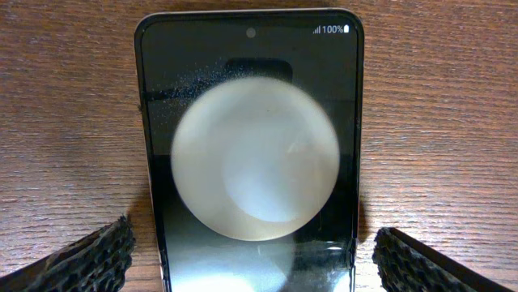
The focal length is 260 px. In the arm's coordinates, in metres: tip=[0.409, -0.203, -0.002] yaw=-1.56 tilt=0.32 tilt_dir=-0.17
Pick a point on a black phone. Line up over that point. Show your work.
Black phone: pixel (252, 162)
Going straight down, the gripper lands at: (257, 239)
Offset right in the image: about -0.002 m
Offset up in the image: about 0.029 m
Image right, in the arm's axes = (cos(yaw), sin(yaw)) = (cos(-1.56), sin(-1.56)) = (0.011, -1.000)
Image up, in the arm's axes = (-sin(yaw), cos(yaw)) = (1.000, 0.011)
Move = offset right * image right + offset up * image up = -0.002 * (0.011, -1.000) + 0.029 * (1.000, 0.011) = (0.029, 0.002) m
Goal = tip + move = (0.409, -0.203) + (0.029, 0.002) = (0.438, -0.201) m
Distance to move = sqrt(0.029^2 + 0.002^2) = 0.029 m
Lined up before moving (within 0.02 m)? 0.029 >= 0.02, so no
